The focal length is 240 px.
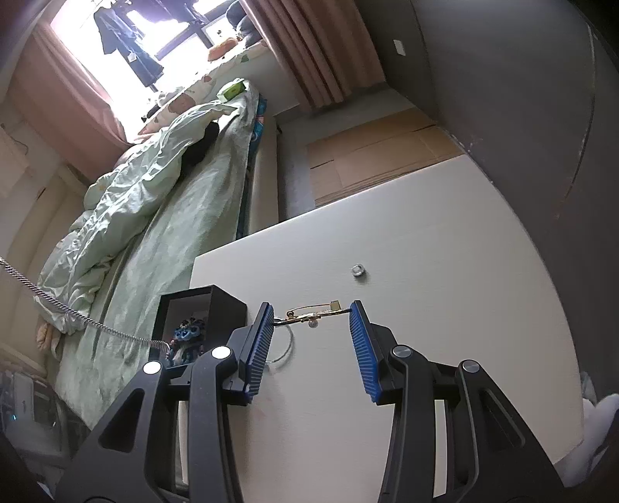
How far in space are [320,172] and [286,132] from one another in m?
0.606

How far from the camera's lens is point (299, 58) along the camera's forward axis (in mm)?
1080

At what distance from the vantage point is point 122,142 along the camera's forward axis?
1.252 meters

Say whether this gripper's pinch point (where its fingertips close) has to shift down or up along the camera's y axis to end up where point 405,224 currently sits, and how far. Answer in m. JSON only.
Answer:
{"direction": "up", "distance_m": 0.061}

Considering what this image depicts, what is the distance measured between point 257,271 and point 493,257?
10.68 inches

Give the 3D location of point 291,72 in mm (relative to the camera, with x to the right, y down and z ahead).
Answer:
(-113, -1068, 1160)

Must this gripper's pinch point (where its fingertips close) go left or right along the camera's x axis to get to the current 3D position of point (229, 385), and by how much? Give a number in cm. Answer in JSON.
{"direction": "left", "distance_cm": 2.9}

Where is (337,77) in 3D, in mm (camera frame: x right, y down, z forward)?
(173, -1069, 1213)

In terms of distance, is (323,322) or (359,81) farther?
(359,81)

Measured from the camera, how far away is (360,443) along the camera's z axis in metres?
0.146

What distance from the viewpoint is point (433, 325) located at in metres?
0.178

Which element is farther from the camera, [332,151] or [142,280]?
[332,151]

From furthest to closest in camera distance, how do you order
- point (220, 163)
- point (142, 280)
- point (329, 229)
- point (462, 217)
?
point (220, 163) > point (142, 280) > point (329, 229) > point (462, 217)

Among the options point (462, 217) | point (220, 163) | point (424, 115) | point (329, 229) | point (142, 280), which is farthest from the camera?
point (424, 115)

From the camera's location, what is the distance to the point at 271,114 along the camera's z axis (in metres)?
1.404

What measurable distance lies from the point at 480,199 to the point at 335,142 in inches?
43.35

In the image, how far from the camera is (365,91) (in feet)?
4.514

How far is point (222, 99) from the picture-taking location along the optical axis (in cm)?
101.3

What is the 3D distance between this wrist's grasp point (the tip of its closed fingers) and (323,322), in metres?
0.104

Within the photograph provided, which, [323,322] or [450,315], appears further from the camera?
[323,322]

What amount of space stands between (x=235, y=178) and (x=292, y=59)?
1.036m

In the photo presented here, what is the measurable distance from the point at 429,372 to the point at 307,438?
0.169 meters

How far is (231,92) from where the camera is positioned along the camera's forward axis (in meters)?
0.977

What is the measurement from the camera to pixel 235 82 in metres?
0.962

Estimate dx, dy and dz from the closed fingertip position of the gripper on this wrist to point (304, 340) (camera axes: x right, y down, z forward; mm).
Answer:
(-7, 55, 94)

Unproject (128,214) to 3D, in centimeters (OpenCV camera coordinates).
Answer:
(-55.0, -10.1, 55.8)

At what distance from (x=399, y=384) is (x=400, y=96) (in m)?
1.603
